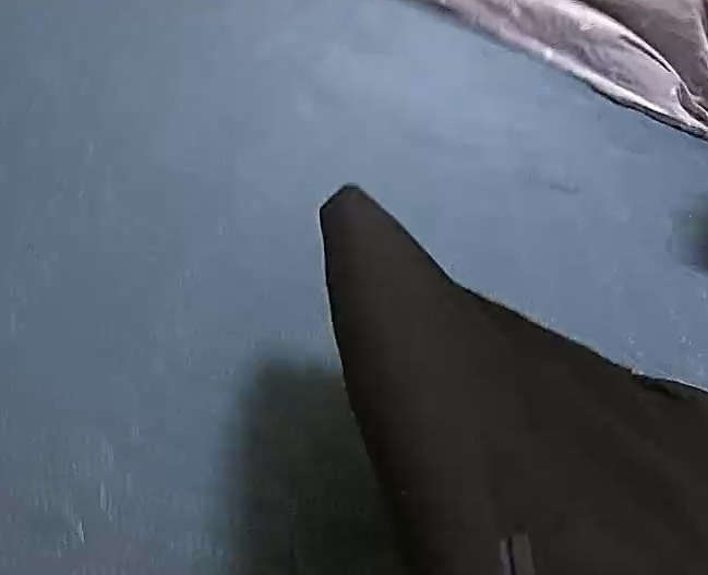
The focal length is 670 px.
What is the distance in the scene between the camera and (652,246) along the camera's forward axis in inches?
20.77

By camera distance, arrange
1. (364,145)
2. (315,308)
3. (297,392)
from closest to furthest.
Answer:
1. (297,392)
2. (315,308)
3. (364,145)

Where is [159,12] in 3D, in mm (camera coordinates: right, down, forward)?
(-197, -270, 608)

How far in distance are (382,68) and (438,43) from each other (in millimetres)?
285

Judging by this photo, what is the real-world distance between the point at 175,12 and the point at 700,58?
114.2 cm

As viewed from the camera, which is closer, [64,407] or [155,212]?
[64,407]

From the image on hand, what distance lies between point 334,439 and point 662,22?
1.333 m

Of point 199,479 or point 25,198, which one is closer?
point 199,479

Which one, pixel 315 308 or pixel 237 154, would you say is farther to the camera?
pixel 237 154

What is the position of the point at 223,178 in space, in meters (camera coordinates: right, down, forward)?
(-0.072, -0.060, 0.361)

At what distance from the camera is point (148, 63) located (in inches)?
18.81

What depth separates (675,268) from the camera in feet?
1.665

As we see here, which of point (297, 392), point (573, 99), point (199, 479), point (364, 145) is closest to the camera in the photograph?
point (199, 479)

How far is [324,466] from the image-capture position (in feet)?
0.721

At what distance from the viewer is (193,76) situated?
0.481 meters

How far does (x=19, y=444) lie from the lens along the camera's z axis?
7.31 inches

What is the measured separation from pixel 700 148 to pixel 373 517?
3.757 feet

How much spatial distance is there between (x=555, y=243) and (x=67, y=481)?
358mm

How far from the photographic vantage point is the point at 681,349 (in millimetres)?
384

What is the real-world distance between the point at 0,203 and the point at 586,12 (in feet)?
4.063

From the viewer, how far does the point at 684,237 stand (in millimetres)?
590

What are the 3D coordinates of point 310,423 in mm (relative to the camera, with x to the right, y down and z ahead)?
(-16, 47, 234)

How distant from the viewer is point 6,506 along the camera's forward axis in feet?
0.548
